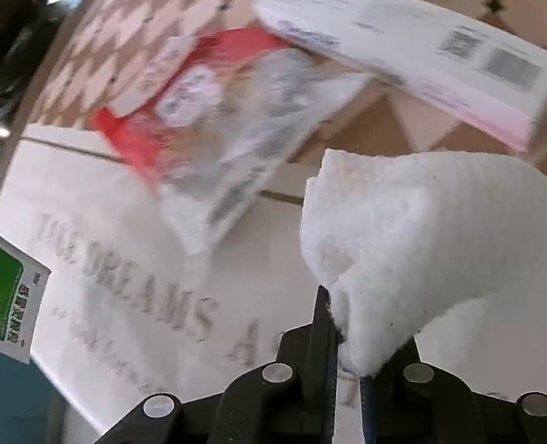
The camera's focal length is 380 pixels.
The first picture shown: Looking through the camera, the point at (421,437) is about 6 centimeters away.
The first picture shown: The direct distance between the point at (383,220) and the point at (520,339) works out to 12 centimeters.
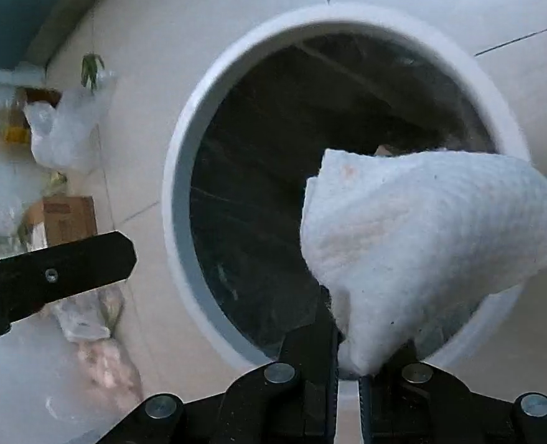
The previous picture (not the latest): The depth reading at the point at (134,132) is 32 centimeters.
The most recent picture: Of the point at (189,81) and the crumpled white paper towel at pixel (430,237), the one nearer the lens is the crumpled white paper towel at pixel (430,237).
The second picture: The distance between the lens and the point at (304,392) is 8 centimeters.
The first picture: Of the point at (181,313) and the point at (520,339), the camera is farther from the point at (181,313).
